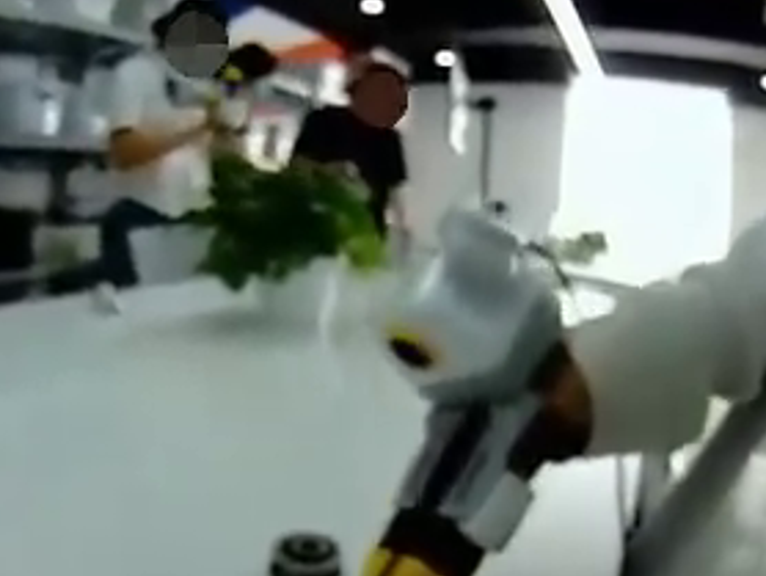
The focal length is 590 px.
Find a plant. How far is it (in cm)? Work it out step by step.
Pixel: (282, 219)
Endpoints: (203, 225), (364, 202)
Apparent size = √((364 - 203)² + (225 - 202)²) = 163 px
Actual size ≈ 27.2 cm
Distance from the camera = focal length · actual size / apparent size = 590 · 27.2 / 163 = 98.5 cm
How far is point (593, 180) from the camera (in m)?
4.50
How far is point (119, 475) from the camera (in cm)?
44.4
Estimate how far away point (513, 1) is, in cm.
376.0
